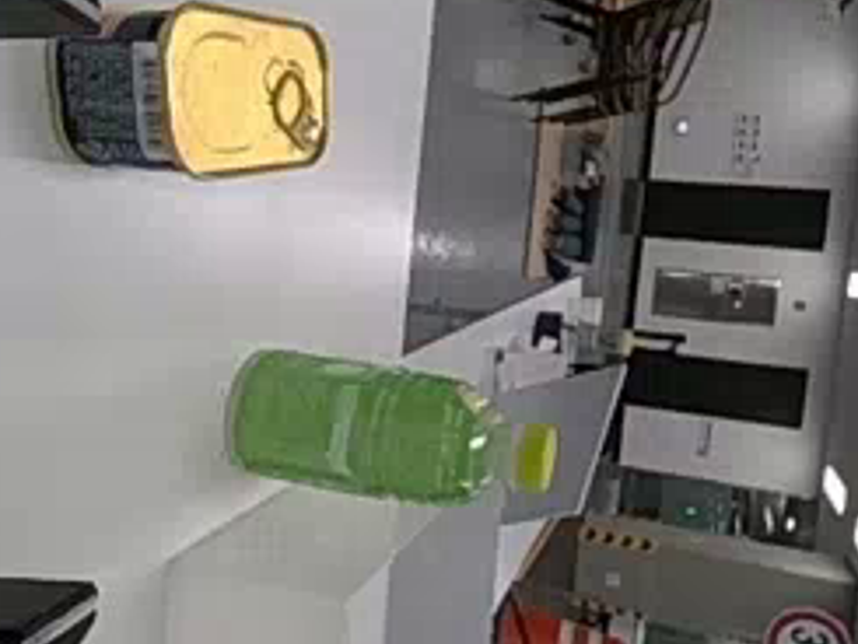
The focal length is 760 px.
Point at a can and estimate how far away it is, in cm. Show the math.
Position in the image: (190, 92)
Edges: (190, 5), (190, 173)
Apparent size = 173 - 5 = 168 px
Physical size: about 5.2 cm
Distance = focal length * physical size / apparent size = 760 * 5.2 / 168 = 23.5 cm
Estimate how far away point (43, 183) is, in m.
0.247
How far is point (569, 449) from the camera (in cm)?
93.7
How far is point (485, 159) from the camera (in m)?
3.533
